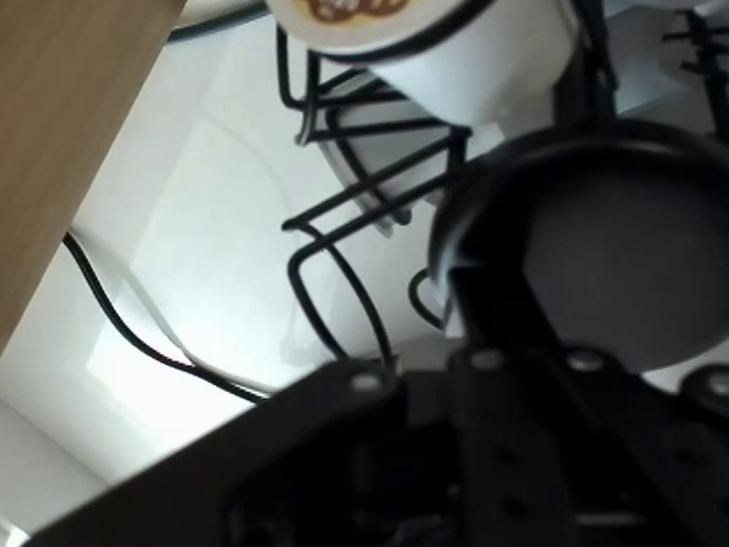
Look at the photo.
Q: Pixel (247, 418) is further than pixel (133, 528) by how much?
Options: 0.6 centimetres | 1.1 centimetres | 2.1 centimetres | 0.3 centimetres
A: 2.1 centimetres
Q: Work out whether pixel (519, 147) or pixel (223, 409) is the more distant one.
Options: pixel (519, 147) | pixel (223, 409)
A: pixel (223, 409)
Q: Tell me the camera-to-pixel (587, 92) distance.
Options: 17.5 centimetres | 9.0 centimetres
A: 17.5 centimetres
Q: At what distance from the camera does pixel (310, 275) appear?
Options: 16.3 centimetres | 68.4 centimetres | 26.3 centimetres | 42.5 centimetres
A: 68.4 centimetres
